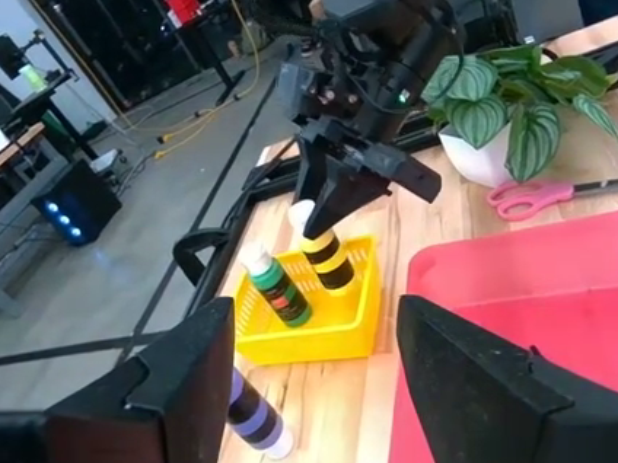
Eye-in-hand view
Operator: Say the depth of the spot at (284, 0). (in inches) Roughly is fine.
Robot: It's about 174 inches away.
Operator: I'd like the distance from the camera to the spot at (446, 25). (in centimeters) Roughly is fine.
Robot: Estimated at 37 centimeters.
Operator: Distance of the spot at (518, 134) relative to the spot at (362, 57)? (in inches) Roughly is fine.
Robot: Around 7 inches, point to point.
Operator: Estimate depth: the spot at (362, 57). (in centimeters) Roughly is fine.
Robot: Looks like 36 centimeters.
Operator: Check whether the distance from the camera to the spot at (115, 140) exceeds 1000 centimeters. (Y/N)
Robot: N
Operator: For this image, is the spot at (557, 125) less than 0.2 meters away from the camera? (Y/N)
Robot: N
